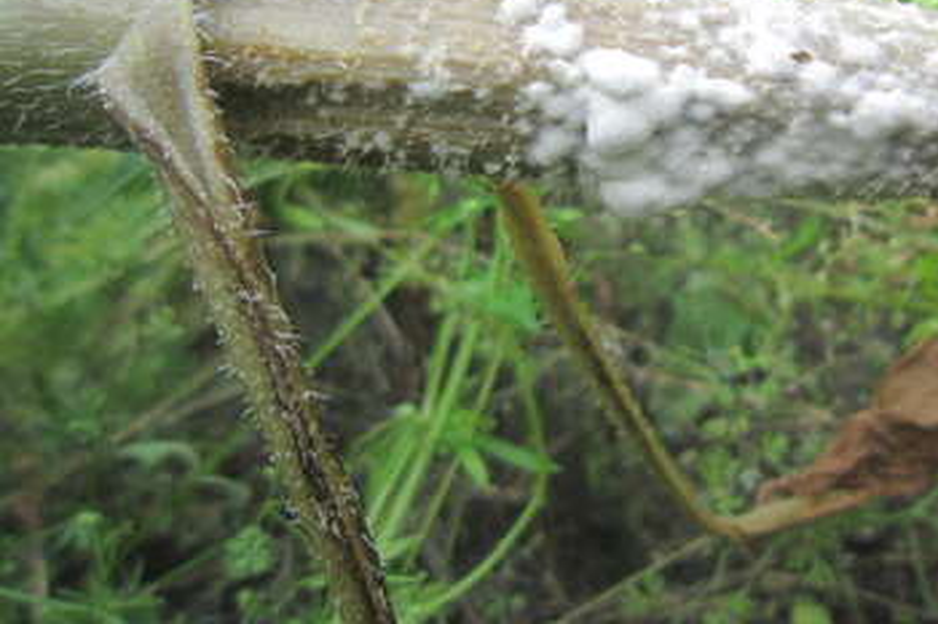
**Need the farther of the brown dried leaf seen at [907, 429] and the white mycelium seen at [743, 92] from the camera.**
brown dried leaf

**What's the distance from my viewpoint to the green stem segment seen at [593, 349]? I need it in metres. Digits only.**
0.237

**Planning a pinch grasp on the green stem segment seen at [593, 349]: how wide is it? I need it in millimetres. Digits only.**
4

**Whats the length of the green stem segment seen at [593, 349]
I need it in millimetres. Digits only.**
58

